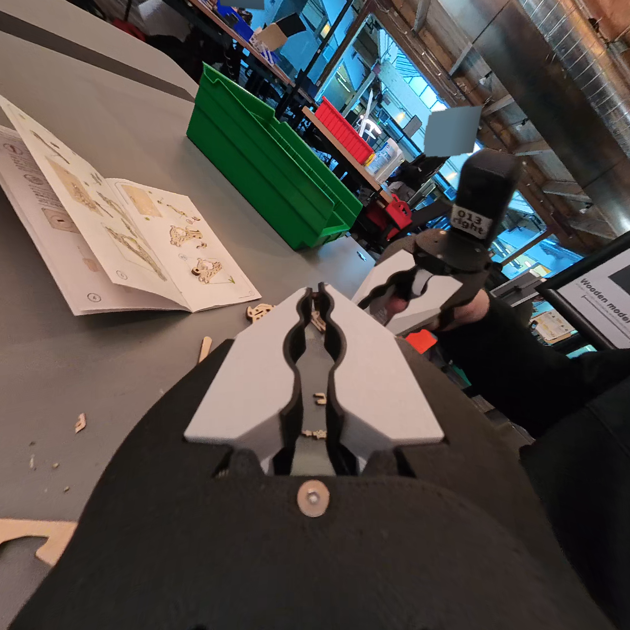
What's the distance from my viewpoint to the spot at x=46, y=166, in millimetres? 162 millimetres
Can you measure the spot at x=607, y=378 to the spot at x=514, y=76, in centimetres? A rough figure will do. 447 centimetres
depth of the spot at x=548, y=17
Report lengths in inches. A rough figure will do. 97 inches
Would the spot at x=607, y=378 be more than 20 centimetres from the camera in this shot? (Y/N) Y
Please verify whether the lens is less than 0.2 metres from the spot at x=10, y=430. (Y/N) Y
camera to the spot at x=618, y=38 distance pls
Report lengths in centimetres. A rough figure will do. 259 centimetres
